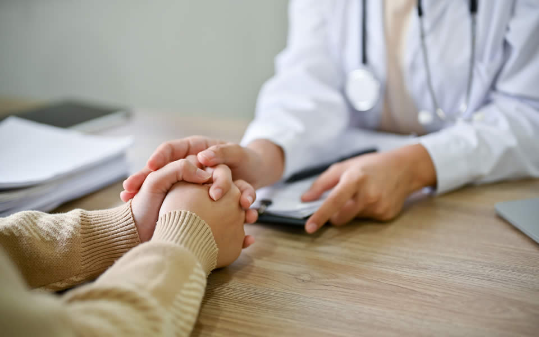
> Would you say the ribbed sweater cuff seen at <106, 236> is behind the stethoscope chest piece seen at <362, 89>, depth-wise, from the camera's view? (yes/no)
No
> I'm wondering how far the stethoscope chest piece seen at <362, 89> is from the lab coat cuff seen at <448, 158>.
Looks like 198 millimetres.
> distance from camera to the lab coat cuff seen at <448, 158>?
Roughly 779 millimetres.
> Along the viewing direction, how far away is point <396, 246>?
Roughly 658 millimetres from the viewpoint.
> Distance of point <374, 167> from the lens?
Roughly 740 millimetres from the viewpoint.
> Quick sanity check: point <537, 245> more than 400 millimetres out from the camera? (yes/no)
Yes
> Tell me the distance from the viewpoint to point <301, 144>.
Around 837 millimetres.
